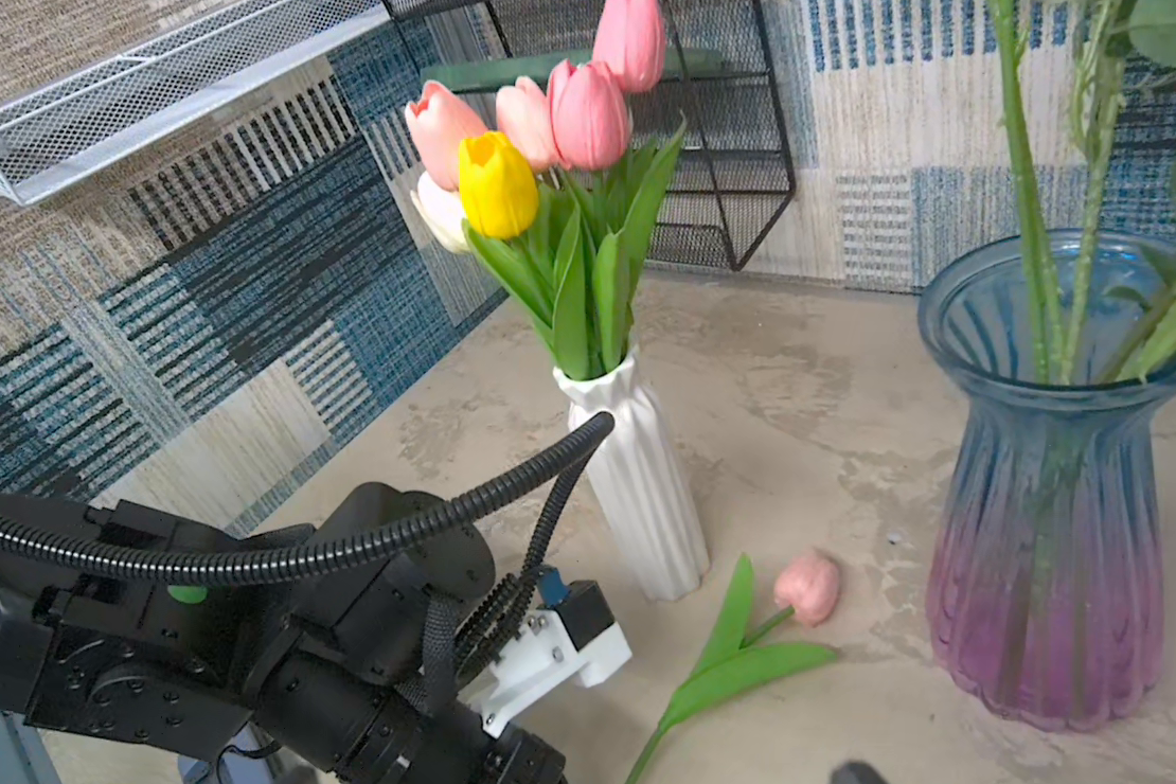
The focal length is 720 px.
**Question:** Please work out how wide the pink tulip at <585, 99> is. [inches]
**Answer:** The true width of the pink tulip at <585, 99> is 1.4in.

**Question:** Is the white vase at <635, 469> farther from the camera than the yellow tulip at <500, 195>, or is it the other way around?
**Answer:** Comparing how far the white vase at <635, 469> and the yellow tulip at <500, 195> are from the camera, the farther is the white vase.

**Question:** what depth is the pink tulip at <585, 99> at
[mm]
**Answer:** From the viewpoint of this photo, the pink tulip at <585, 99> is 315mm away.

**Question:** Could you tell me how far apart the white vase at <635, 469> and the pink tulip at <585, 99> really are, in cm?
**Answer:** Going straight from the white vase at <635, 469> to the pink tulip at <585, 99> covers 20.7cm.

